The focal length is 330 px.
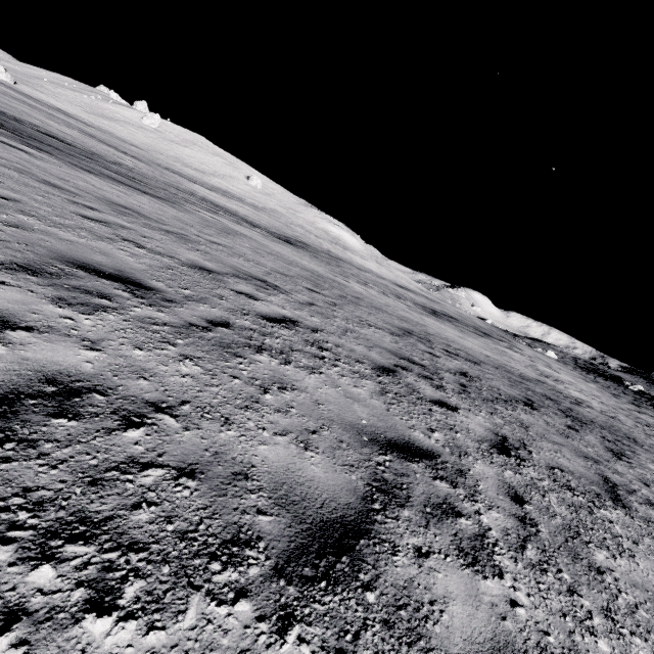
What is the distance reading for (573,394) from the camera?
17844 mm

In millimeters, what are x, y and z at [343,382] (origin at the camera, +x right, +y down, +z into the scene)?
(230, 761, 4469)

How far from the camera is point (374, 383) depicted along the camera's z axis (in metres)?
4.99

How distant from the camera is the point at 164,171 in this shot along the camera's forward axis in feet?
117

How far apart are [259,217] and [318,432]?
41352 millimetres

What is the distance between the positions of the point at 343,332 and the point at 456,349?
746cm

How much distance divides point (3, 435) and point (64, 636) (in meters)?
1.06

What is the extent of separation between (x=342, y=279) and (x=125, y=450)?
16838 mm

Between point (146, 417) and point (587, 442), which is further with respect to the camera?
point (587, 442)

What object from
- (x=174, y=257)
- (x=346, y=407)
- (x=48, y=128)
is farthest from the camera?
(x=48, y=128)

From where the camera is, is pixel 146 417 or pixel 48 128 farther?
pixel 48 128

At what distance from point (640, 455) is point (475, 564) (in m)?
11.5

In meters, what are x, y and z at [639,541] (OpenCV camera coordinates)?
(3.93, 2.69, 4.11)

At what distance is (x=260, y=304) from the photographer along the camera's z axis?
615cm

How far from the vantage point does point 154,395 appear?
2.48m

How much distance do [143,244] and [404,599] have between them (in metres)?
6.67

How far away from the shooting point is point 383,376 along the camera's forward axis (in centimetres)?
552

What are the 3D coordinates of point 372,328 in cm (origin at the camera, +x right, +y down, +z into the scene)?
(125, 4, 900)

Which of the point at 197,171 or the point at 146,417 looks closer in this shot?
the point at 146,417

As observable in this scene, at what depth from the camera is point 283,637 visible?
56.5 inches

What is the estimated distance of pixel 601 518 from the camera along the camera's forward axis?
4219 mm

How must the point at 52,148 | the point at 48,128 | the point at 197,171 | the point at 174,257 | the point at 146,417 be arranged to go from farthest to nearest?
the point at 197,171 > the point at 48,128 > the point at 52,148 > the point at 174,257 > the point at 146,417

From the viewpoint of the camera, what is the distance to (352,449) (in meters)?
3.05
